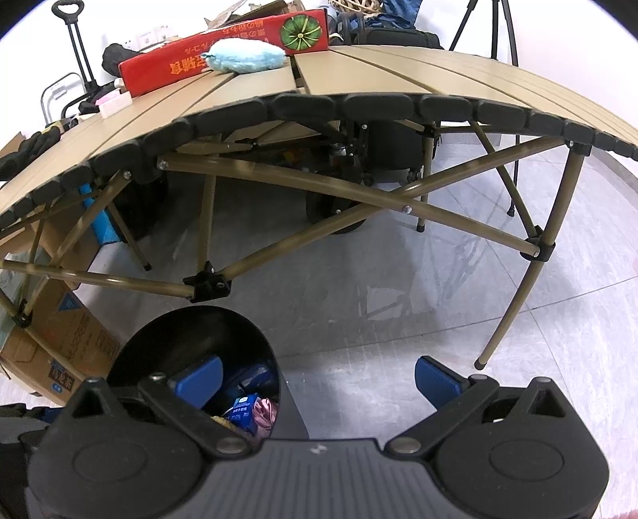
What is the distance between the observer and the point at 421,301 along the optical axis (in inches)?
25.33

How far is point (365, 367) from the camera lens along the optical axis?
0.555 metres

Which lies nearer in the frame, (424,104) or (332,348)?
(424,104)

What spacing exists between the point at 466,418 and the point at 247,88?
0.599 ft

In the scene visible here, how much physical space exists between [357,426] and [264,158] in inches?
42.43

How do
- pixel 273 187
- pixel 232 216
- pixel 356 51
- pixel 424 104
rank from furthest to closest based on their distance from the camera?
1. pixel 273 187
2. pixel 232 216
3. pixel 356 51
4. pixel 424 104

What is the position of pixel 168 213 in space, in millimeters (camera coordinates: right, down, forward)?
(-585, -287, 1014)

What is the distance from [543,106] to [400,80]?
0.288 ft

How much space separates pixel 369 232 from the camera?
81.1 centimetres

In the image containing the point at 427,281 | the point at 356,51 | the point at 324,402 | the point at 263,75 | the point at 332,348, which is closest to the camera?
the point at 263,75

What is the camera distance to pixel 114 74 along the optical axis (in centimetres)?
70.0

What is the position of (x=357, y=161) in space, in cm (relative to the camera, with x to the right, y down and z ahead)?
(9.1, -31.6, 68.9)

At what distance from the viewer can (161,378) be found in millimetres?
90

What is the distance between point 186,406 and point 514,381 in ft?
2.017

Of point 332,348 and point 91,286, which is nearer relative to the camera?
point 332,348

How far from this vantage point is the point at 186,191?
110.6 centimetres

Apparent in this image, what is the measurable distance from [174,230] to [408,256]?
76.9cm

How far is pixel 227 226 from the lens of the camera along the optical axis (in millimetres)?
901

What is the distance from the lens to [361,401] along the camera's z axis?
510 mm

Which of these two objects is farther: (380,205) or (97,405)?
(380,205)

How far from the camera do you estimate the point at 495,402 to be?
0.074m

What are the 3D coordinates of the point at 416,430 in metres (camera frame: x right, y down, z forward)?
(0.023, 0.033, 0.061)

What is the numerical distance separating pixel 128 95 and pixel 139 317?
598 mm
